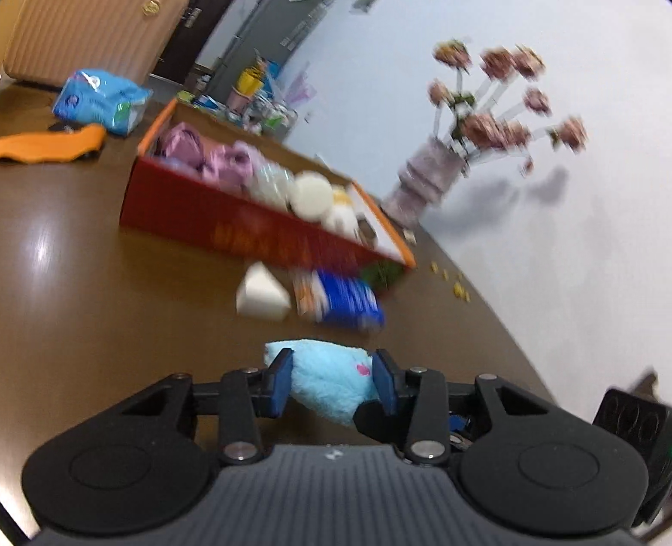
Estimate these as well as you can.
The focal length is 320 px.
Question: the camera and the light blue plush toy at [328, 378] less than 300 mm apart? True or false?
Answer: True

Question: does the glossy brown table at [80, 258] exceed 89 mm in distance from the camera
True or false?
Answer: True

Question: How far would I have to move to get from pixel [554, 377] to the blue plastic pack at [101, 99] in a straight line? Give it in millimeters.
Answer: It's about 1010 mm.

Question: Could you figure out which of the white wedge-shaped sponge at [262, 294] and pixel [321, 213] is farther away?
Answer: Pixel [321, 213].

Question: Checking: how far is pixel [361, 378] from the white wedge-shaped sponge at [262, 294]? Give it in millimeters.
Answer: They're about 136 mm apart.

